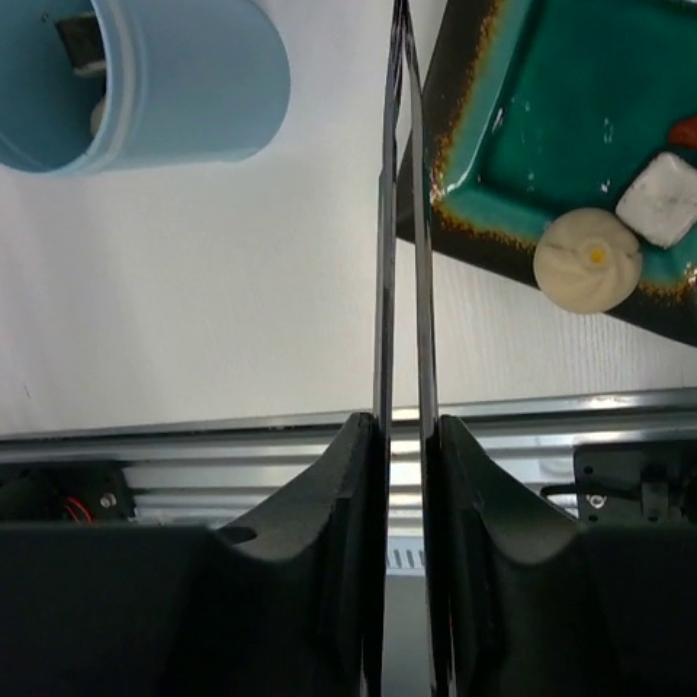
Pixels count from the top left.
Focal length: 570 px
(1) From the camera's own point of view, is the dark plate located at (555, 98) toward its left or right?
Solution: right
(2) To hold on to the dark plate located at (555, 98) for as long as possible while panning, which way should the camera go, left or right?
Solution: right
